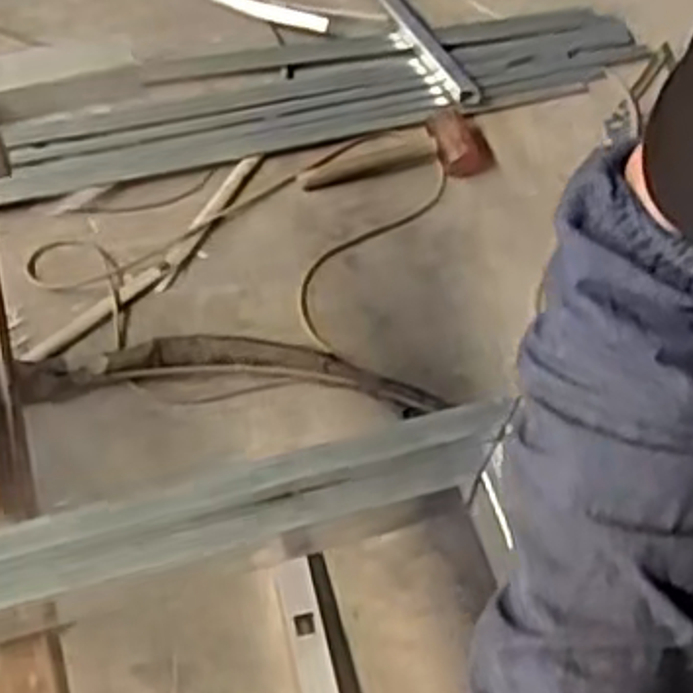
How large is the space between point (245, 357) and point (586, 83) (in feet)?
2.42

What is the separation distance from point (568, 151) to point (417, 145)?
236 mm

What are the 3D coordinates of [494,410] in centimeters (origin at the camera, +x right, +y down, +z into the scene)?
(8.9, 3.8, 66.9)

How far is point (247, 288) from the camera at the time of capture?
5.174 ft

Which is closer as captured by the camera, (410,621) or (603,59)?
(410,621)

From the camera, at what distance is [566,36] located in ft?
5.96

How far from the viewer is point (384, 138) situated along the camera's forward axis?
66.77 inches

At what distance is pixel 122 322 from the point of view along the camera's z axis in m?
1.53

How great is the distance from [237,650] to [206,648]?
3.7 cm

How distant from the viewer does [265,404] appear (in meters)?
1.48

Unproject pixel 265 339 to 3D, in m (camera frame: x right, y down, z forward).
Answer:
(-0.114, -0.010, 1.531)

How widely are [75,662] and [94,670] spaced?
0.03 meters

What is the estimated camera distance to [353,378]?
1.50 metres

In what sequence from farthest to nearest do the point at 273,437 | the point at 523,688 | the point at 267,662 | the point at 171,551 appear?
the point at 273,437, the point at 267,662, the point at 171,551, the point at 523,688

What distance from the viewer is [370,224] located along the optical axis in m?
1.64

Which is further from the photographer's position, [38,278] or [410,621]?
[38,278]

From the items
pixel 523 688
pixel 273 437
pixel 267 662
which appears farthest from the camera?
pixel 273 437

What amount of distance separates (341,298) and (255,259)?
146 millimetres

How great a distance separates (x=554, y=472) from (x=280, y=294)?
1151 mm

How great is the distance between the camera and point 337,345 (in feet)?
5.02

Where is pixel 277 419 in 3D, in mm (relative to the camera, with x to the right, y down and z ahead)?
(-94, 98, 1477)

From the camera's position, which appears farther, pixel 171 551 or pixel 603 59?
pixel 603 59

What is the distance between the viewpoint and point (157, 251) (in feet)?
5.25
